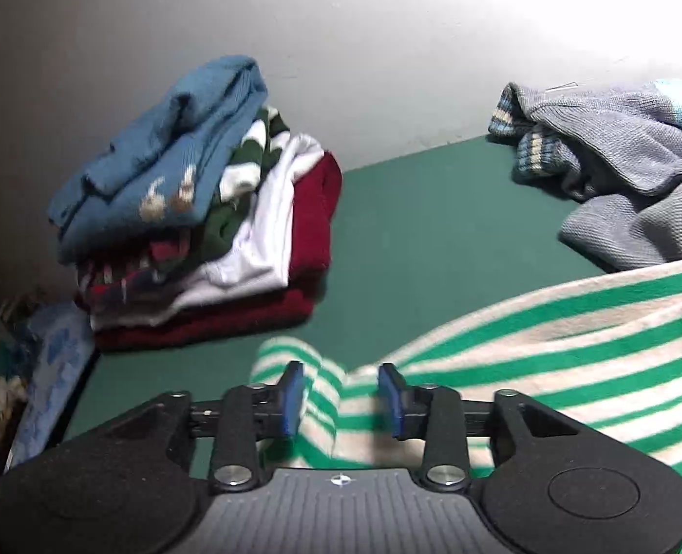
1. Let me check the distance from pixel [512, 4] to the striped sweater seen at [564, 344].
approx 30.7 cm
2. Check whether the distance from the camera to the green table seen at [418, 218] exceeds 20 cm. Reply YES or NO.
YES.
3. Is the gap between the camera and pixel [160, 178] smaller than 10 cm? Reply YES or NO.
NO.
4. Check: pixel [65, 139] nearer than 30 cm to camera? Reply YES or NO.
NO.
